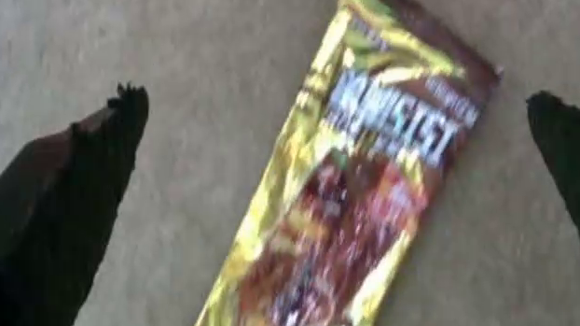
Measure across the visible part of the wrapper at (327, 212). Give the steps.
Actual size ≈ 7.3 cm
Edges: (260, 182), (408, 249)
Size in the image = √((408 − 260)² + (249 − 182)²) = 162 px
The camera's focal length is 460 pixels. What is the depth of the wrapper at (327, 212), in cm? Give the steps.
Distance = focal length × actual size ÷ size in the image = 460 × 7.3 ÷ 162 = 20.7 cm
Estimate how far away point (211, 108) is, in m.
0.246
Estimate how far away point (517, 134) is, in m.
0.204
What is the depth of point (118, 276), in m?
0.252
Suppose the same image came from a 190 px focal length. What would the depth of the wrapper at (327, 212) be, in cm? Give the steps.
Distance = focal length × actual size ÷ size in the image = 190 × 7.3 ÷ 162 = 8.6 cm
